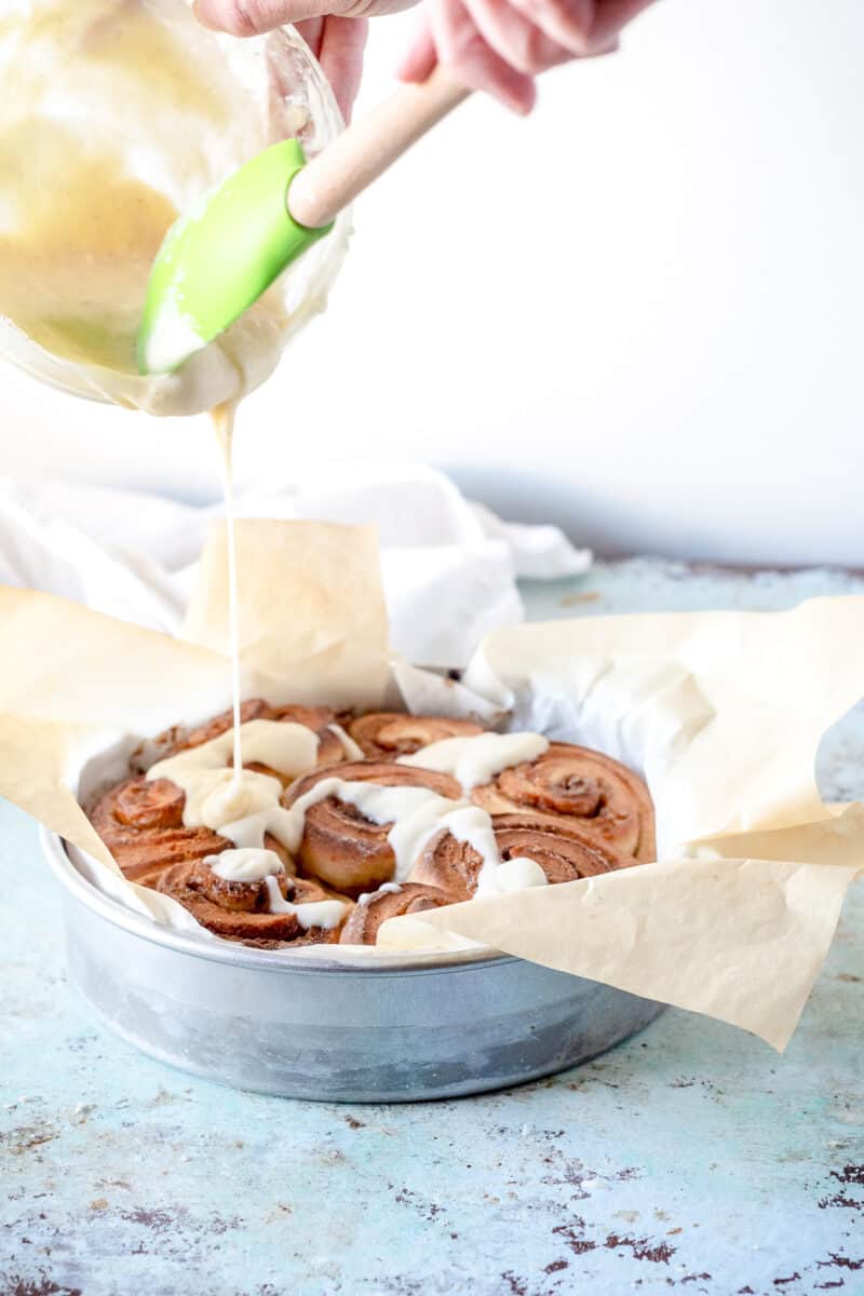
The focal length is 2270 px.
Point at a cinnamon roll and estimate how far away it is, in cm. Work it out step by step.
Position in the image: (515, 844)
Opposite edges: (415, 864), (630, 856)
Size in pixels = √((630 - 415)² + (864 - 856)²) = 215 px
Physical size ≈ 8.7 cm
Distance = focal length · physical size / size in pixels = 2270 · 8.7 / 215 = 91.9 cm
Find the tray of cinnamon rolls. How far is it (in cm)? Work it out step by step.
Position in the image: (329, 895)
Opposite edges: (65, 895), (650, 860)
Size in pixels = √((650 - 65)² + (895 - 860)²) = 586 px
Physical size ≈ 23.1 cm
Distance = focal length · physical size / size in pixels = 2270 · 23.1 / 586 = 89.5 cm
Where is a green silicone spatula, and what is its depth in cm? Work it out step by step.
Position in the image: (270, 223)
Opposite edges: (137, 348), (446, 72)
Size in pixels = √((446 - 137)² + (348 - 72)²) = 414 px
Physical size ≈ 14.6 cm
Distance = focal length · physical size / size in pixels = 2270 · 14.6 / 414 = 80.1 cm
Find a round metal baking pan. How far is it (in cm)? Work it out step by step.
Position in the image: (333, 1011)
Opposite edges: (69, 970), (655, 1016)
Size in pixels = √((655 - 69)² + (1016 - 970)²) = 588 px
Physical size ≈ 21.6 cm
Distance = focal length · physical size / size in pixels = 2270 · 21.6 / 588 = 83.4 cm
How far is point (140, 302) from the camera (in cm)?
87.0
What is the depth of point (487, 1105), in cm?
83.7
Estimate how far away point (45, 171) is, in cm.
84.8
